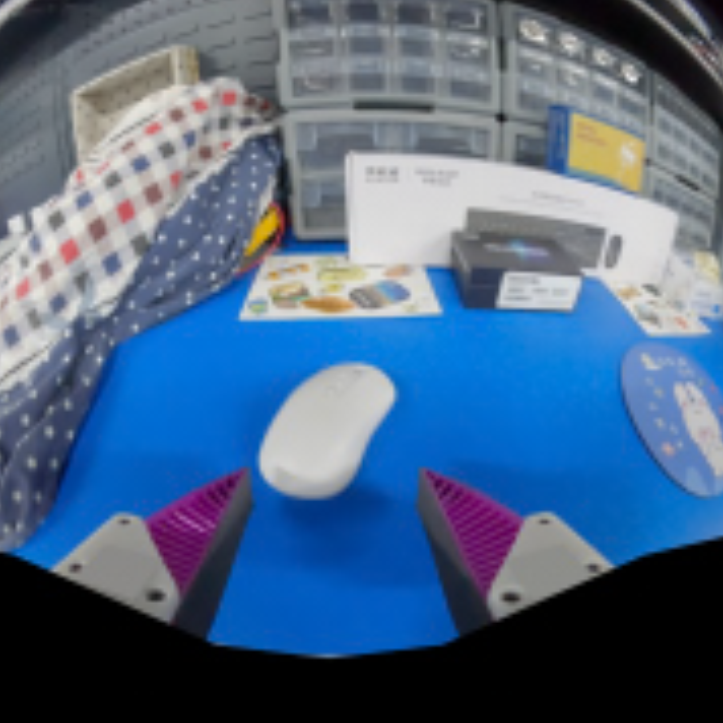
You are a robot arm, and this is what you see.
Identify the one closer to the camera: the plaid cloth near (99, 270) or the leaflet near (335, 290). Reply in plain English.
That would be the plaid cloth.
How far back from the lens is the dark printer near (517, 270)? Reply in plain English.
About 13.1 inches from the camera.
which of the white computer mouse near (326, 428) and the white printer box near (477, 209) does the camera see from farther away
Reply in plain English.
That would be the white printer box.
how far between the plaid cloth near (99, 270) and pixel (566, 225)
Reply in plain English.
I get 21.4 inches.
What's the depth to pixel (615, 314)? Reply in plain English.
Estimated at 14.4 inches.
Let me check the distance from the dark printer near (517, 270) to the leaflet near (335, 290). Reply in plain English.
Looks like 7.9 inches.
Range to pixel (578, 209)? Reply in plain English.
I'd say 14.3 inches.
